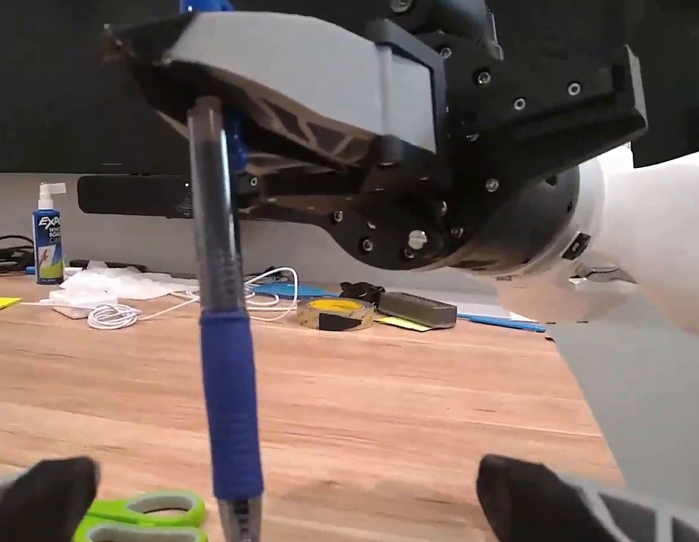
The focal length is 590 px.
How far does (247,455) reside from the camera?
4.69 inches

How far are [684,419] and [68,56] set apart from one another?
1.378m

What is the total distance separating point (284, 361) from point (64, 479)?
57.9cm

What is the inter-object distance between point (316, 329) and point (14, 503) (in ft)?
2.450

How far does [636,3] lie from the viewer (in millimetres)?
899

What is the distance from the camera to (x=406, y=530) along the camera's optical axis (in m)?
0.347

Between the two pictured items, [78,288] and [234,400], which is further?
[78,288]

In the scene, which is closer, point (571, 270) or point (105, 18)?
point (571, 270)

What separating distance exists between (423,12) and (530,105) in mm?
64

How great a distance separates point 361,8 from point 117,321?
64.0cm

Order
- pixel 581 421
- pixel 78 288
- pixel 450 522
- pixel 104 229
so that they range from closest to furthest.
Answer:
pixel 450 522
pixel 581 421
pixel 78 288
pixel 104 229

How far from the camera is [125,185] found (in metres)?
1.080

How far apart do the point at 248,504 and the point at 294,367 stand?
534mm

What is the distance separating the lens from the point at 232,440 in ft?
0.390

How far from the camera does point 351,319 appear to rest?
82.5cm

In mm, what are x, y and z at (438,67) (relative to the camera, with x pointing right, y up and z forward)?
(26, 59, 173)

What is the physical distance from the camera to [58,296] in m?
0.842

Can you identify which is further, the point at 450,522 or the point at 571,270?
the point at 450,522

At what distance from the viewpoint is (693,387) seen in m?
1.109

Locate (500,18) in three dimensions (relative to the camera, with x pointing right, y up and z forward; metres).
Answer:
(0.243, 0.401, 0.945)

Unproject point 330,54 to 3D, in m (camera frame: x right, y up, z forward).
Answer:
(-0.004, 0.051, 0.139)

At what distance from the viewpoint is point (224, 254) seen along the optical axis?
0.125 meters

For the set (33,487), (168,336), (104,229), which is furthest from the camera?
(104,229)
